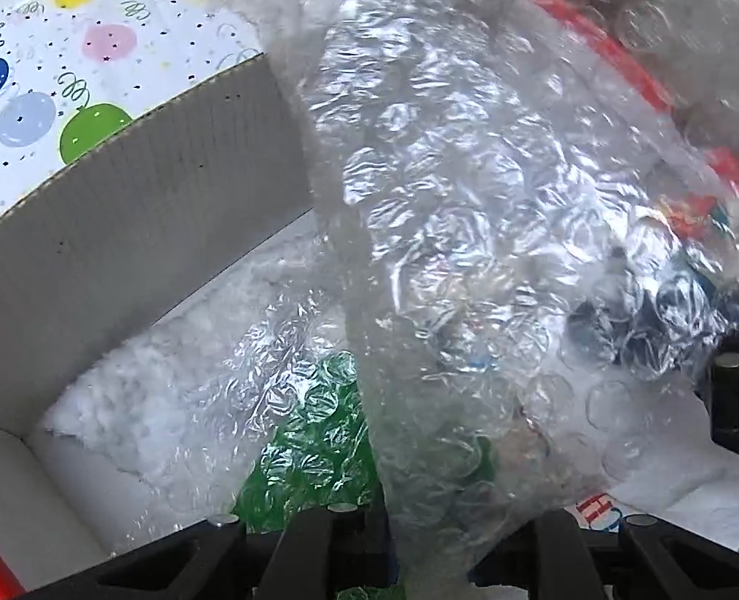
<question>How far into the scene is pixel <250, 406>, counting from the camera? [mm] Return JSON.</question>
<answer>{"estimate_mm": 190}</answer>
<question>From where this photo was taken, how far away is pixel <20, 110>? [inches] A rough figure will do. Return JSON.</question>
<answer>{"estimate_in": 10}</answer>
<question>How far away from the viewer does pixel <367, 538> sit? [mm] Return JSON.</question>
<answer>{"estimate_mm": 90}</answer>
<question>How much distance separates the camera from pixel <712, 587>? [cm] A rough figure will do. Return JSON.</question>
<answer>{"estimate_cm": 6}</answer>
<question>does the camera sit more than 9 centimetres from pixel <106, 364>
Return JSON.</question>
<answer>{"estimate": true}</answer>
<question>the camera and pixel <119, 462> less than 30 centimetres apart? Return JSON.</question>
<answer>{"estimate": true}</answer>
